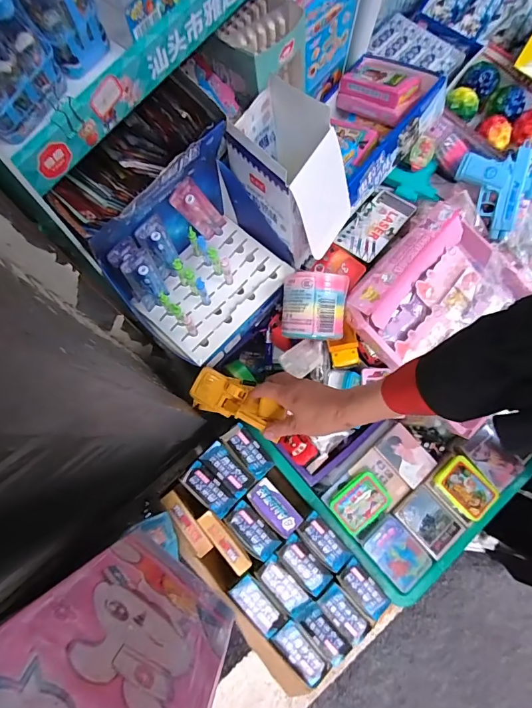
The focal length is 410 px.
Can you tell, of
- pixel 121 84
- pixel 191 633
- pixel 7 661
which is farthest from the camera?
pixel 121 84

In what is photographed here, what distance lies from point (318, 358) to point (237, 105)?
0.386m

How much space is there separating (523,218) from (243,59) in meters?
0.543

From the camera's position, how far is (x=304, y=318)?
0.555 metres

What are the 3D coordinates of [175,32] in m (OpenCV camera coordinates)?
(-0.080, -0.287, 0.362)

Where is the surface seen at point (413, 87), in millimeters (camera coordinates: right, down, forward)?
(235, -426, 647)

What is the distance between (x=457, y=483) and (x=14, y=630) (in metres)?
0.598

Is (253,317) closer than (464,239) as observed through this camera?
Yes

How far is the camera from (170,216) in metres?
0.546

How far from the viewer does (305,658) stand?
1.776ft

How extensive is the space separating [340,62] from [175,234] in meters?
0.402

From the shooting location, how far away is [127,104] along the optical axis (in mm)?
365

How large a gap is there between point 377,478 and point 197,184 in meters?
0.505

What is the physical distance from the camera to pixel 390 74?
66.7 cm

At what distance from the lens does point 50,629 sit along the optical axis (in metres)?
0.174

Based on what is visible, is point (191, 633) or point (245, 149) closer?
point (191, 633)

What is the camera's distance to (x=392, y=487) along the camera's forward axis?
0.630m

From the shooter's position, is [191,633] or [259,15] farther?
[259,15]

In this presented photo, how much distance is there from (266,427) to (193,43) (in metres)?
0.421

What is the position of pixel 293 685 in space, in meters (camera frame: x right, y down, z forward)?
(0.037, 0.443, 0.542)

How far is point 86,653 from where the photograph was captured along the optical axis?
0.175m

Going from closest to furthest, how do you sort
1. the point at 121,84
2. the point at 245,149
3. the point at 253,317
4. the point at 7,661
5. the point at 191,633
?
1. the point at 7,661
2. the point at 191,633
3. the point at 121,84
4. the point at 245,149
5. the point at 253,317

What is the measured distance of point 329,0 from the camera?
0.589 m
